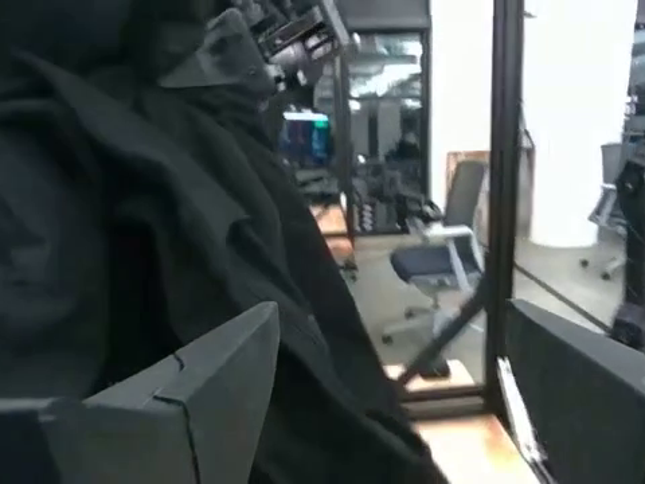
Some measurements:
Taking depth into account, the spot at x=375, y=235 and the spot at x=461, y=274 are sixty-nine centimetres apart.
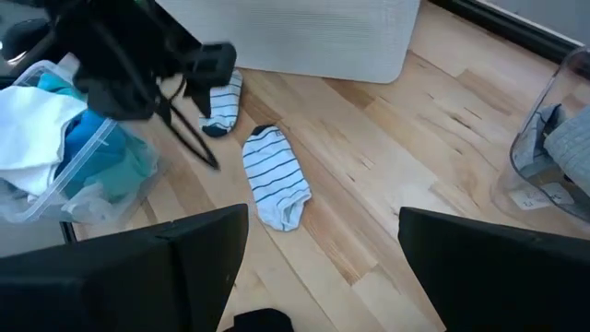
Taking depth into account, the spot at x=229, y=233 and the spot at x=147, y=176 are forty-six centimetres apart.
